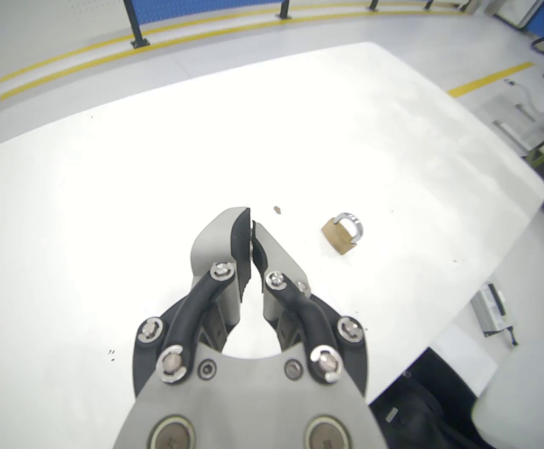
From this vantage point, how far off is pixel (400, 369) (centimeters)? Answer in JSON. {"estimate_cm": 21.5}
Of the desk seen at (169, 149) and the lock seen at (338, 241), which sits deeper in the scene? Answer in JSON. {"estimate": "desk"}
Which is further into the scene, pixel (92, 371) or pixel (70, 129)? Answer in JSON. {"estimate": "pixel (70, 129)"}
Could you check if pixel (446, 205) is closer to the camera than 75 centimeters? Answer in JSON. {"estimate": true}
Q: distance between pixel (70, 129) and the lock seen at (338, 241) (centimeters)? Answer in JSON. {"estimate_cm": 46.4}
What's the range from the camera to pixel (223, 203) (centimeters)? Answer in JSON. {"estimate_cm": 28.8}
